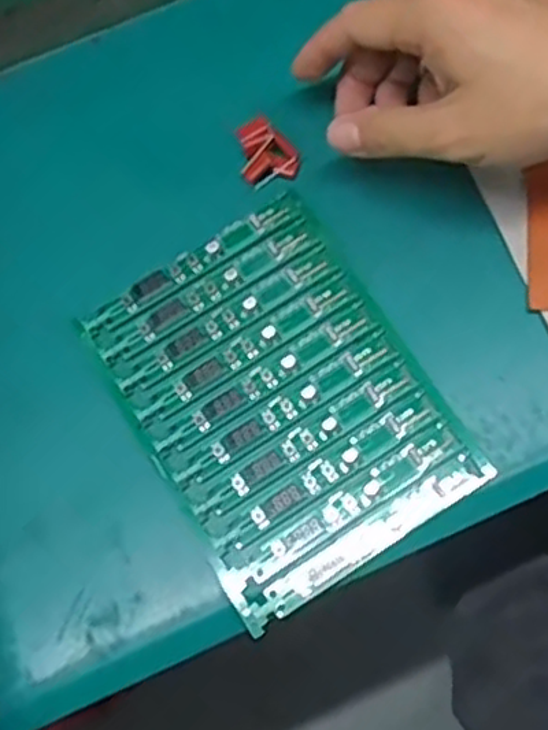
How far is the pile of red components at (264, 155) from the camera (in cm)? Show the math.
Edges: (258, 115), (258, 184)
True size: about 3.3 cm
Size in the image = 184 - 115 = 69 px
Focal length: about 850 px
Depth = focal length * true size / size in the image = 850 * 3.3 / 69 = 40.7 cm
